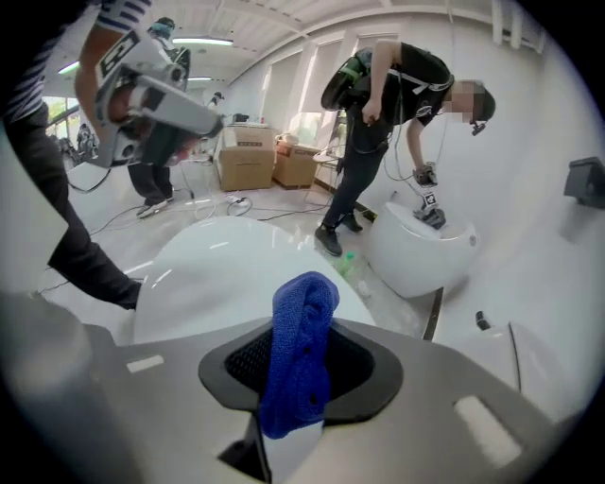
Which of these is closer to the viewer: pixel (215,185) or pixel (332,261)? pixel (332,261)
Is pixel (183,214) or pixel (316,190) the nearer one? pixel (183,214)
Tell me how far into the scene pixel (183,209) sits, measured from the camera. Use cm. 105.2
